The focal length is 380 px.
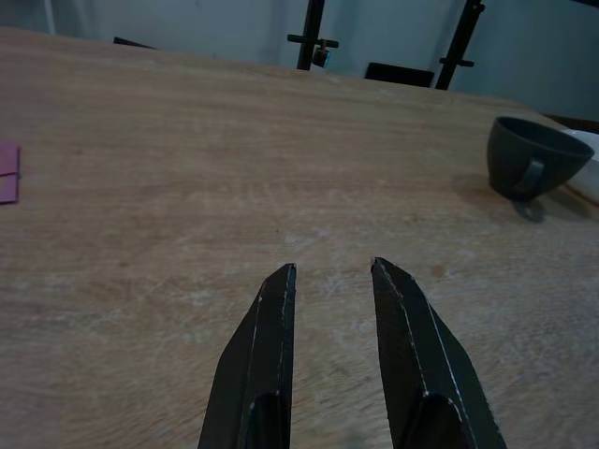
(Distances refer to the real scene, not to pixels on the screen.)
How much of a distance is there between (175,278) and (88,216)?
0.083 meters

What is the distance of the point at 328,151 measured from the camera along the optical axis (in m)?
0.425

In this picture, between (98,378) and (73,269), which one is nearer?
(98,378)

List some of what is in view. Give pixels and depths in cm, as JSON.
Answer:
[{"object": "cup", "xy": [532, 162], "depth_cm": 35.4}]

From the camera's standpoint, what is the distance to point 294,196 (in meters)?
0.321

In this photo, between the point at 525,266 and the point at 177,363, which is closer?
the point at 177,363

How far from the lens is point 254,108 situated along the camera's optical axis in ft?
1.624

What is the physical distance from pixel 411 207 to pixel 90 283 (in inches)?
10.28

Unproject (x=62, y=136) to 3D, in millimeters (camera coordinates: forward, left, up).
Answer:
(332, 213, 77)

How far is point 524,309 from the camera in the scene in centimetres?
25.2

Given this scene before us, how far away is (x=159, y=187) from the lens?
11.58 inches

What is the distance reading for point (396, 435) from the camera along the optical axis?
7.8 cm

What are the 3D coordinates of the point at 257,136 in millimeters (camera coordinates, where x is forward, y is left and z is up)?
(422, 51, 96)

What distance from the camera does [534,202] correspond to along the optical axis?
0.405 metres

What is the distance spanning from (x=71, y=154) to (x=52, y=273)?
0.148 m

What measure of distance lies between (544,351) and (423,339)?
195mm

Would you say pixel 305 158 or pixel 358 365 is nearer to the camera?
pixel 358 365

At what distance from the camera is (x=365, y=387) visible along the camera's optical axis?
179 millimetres
